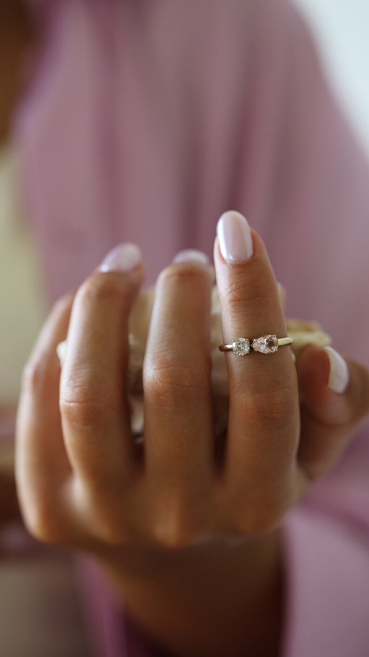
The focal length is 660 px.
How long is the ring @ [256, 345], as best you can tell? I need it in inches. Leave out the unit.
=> 0.7
